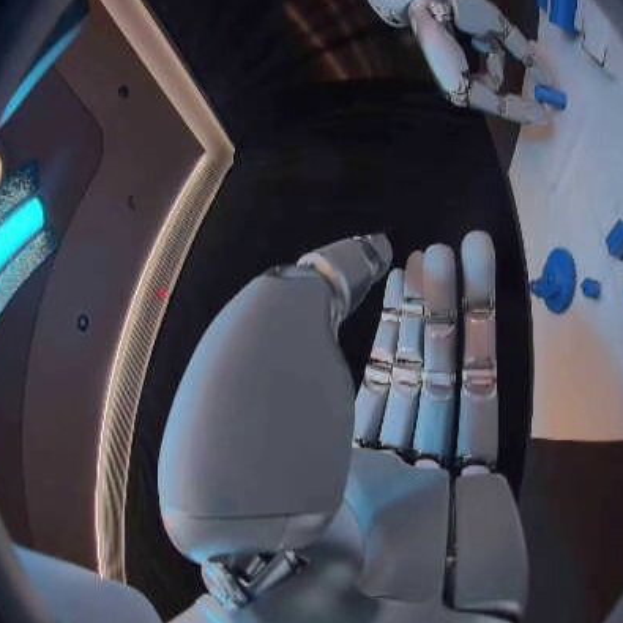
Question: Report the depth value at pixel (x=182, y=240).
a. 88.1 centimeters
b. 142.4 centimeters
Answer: b

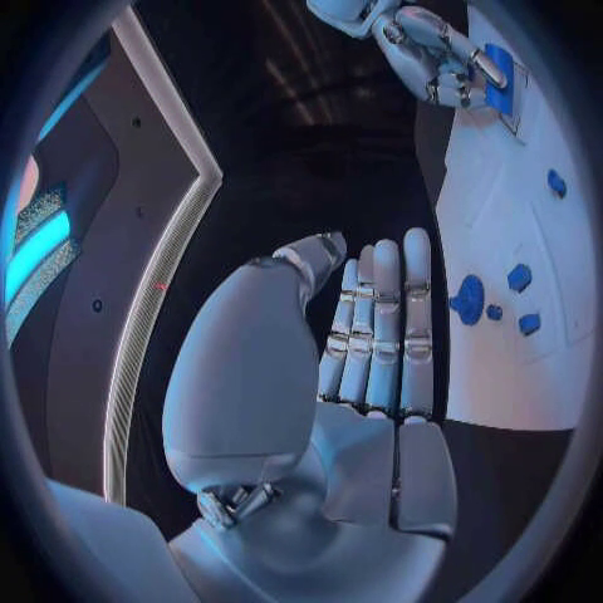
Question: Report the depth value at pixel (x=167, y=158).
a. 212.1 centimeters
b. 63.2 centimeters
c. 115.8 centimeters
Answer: c

